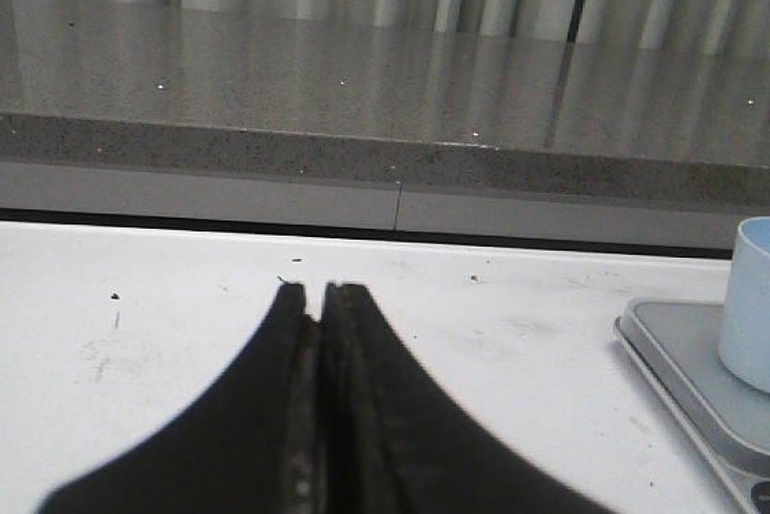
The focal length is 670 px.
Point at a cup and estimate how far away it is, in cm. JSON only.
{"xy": [744, 345], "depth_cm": 38.5}
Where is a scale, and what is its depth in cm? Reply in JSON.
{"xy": [670, 338], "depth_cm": 42.9}
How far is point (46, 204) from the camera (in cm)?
58.7
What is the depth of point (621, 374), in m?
0.454
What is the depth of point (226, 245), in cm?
57.2
